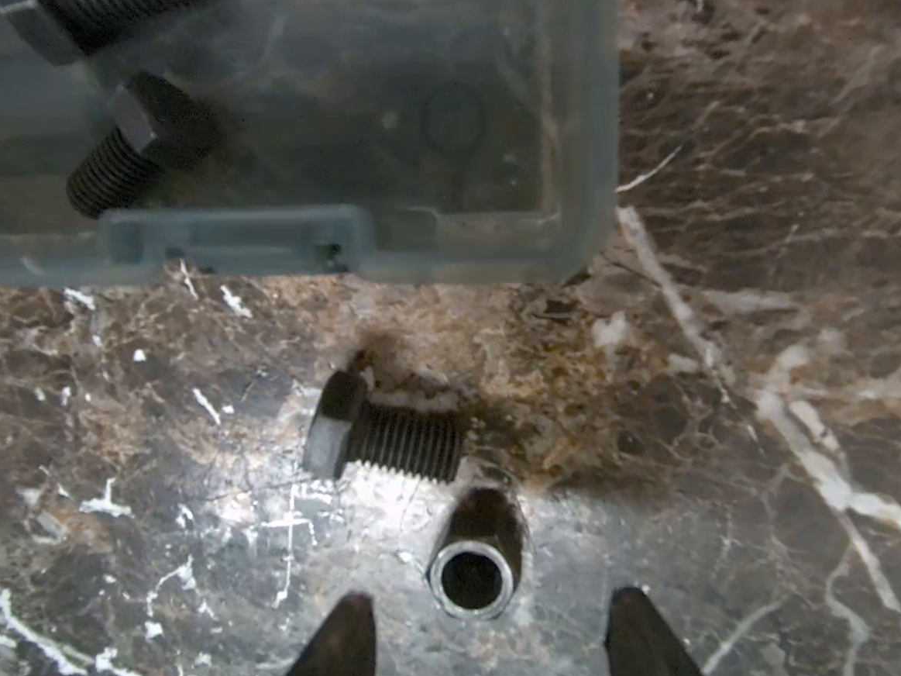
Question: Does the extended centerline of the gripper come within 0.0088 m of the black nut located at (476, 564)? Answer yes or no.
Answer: no

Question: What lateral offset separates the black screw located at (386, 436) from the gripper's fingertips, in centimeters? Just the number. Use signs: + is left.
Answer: +2.5

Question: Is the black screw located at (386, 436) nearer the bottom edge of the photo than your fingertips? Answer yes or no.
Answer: no

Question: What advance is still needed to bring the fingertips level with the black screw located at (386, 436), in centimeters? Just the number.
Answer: 3.4

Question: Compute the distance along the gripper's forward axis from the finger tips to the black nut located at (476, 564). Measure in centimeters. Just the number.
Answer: 2.8

